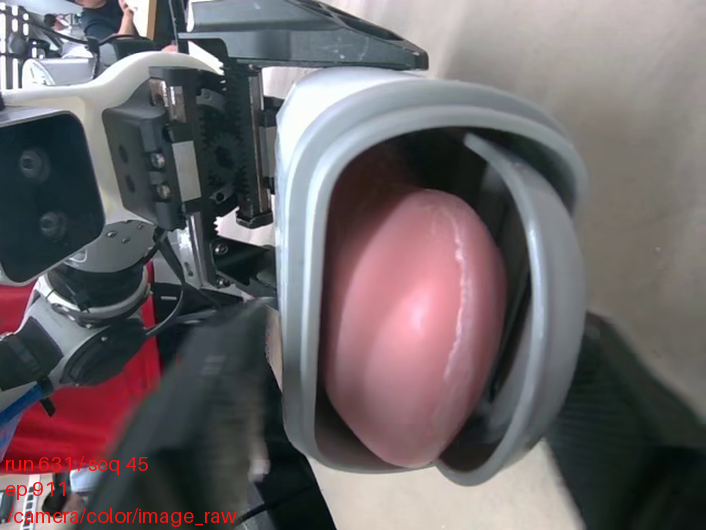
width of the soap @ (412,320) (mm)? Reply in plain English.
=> The soap @ (412,320) has a width of 26mm.
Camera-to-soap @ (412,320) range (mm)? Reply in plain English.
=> The distance from the camera to the soap @ (412,320) is 61mm.
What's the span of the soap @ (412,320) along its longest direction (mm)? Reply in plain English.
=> The object referred to as the soap @ (412,320) is roughly 44mm long.
